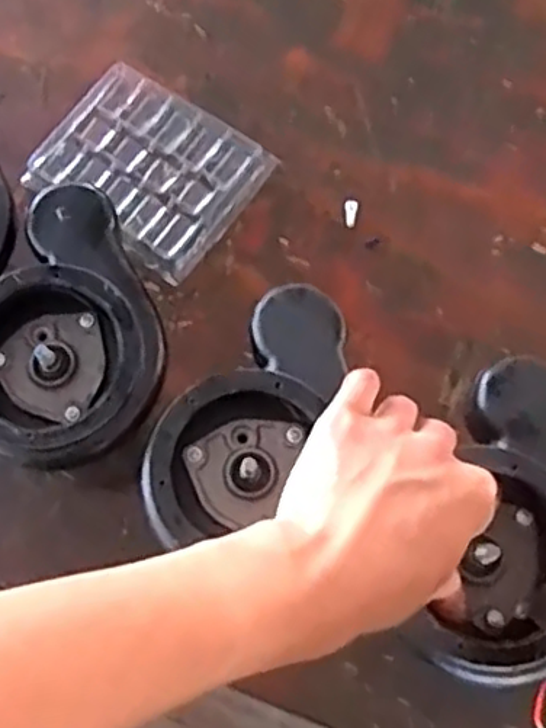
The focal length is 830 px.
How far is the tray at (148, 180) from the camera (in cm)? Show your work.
Endpoints: (64, 117), (229, 226)
Real size ≈ 17.0 cm
Size in pixels = √((229 - 64)² + (226 - 117)²) = 198 px
Distance = focal length × real size / size in pixels = 830 × 17.0 / 198 = 71.3 cm
